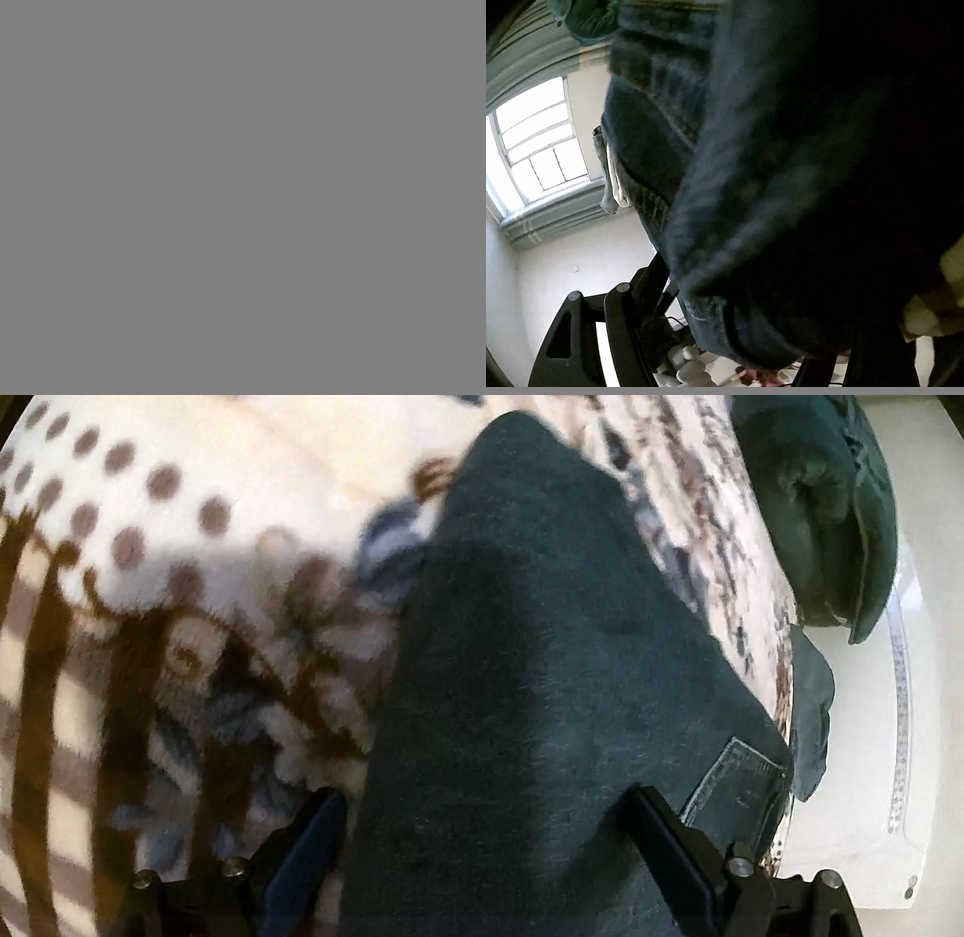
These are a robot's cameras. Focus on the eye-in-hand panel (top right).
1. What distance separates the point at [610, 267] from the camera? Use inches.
95.1
